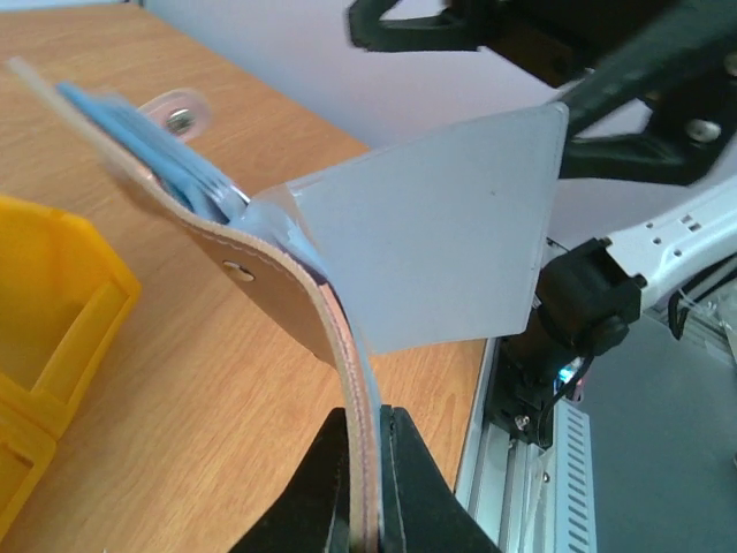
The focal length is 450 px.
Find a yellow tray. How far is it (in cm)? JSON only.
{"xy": [70, 293], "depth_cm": 32.2}
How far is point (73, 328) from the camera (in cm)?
27.3
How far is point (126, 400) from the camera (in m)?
0.301
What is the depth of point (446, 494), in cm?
6.1
